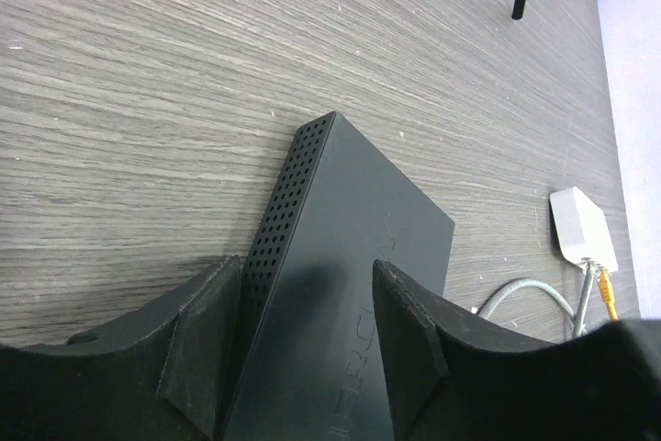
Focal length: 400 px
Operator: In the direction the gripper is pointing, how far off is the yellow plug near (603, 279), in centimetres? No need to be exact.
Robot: Approx. 13 cm
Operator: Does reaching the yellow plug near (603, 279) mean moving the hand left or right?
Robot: Right
